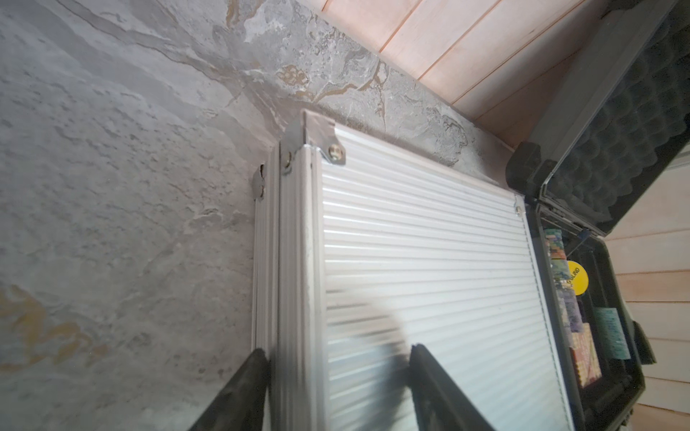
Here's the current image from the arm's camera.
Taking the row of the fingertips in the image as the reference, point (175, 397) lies below it.
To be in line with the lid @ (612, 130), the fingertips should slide 12.7 in right.
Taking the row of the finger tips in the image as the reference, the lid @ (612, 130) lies above it.
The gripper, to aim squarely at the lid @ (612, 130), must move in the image up.
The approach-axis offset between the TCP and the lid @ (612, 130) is 9.3 in.
